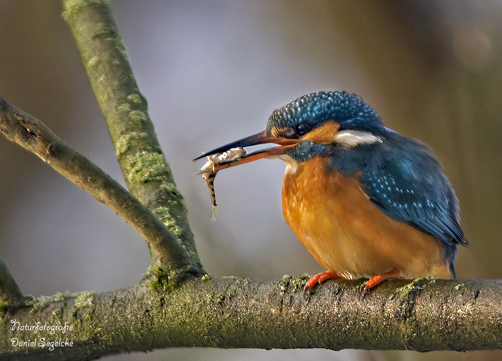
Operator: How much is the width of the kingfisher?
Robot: ~8cm
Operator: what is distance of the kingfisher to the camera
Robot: ~34cm
